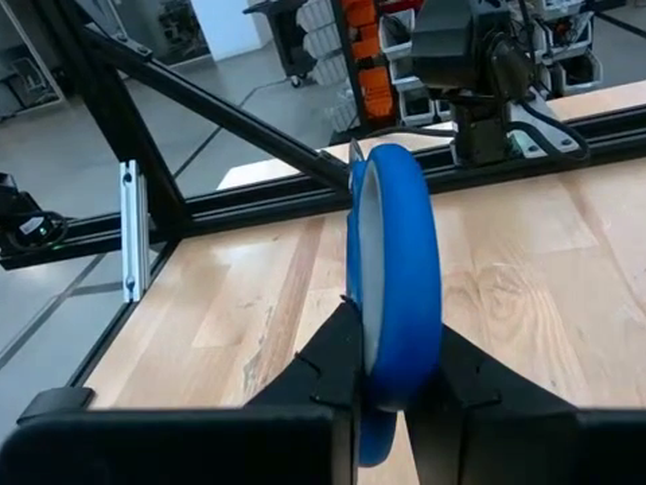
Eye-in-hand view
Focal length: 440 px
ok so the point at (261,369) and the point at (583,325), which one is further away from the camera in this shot The point at (261,369) is further away.
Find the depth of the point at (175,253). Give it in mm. About 509 mm from the camera.
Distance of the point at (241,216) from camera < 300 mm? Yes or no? no
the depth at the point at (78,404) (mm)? Close to 337 mm.
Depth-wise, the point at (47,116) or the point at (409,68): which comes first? That's the point at (409,68).
